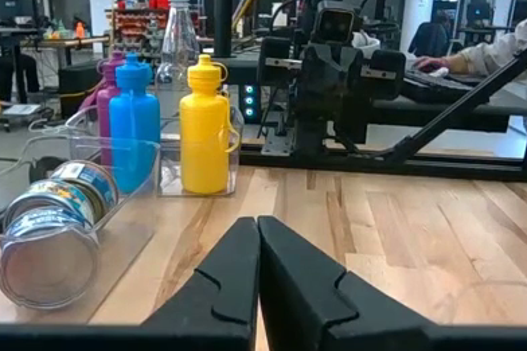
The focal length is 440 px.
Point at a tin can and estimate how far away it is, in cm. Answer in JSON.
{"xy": [47, 258], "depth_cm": 36.4}
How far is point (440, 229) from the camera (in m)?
0.536
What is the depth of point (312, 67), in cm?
55.7
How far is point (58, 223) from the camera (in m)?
0.363
